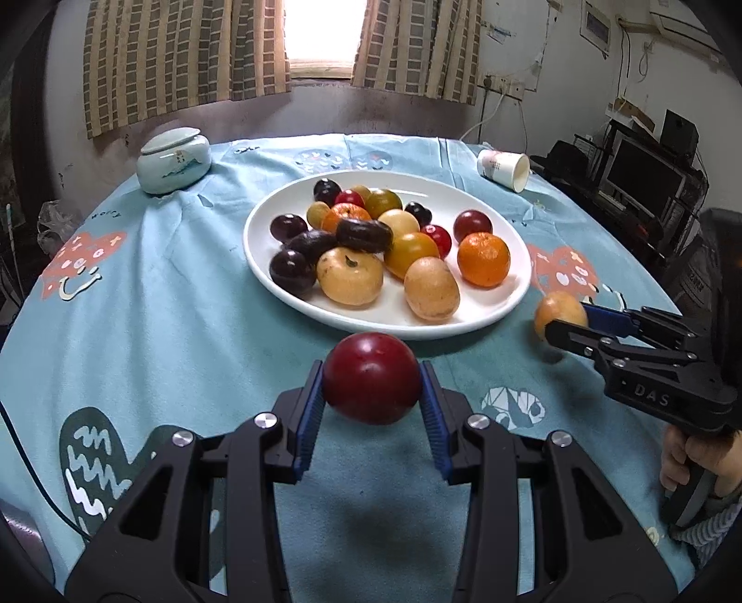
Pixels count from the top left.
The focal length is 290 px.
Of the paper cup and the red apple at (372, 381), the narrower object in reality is the red apple.
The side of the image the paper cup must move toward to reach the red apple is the left.
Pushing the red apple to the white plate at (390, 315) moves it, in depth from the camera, farther
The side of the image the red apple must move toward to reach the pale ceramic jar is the left.
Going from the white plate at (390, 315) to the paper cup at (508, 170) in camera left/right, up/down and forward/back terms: 21.9cm right, 22.2cm up and 20.9cm forward.
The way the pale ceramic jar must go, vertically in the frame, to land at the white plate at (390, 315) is down.
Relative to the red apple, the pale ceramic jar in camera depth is farther.
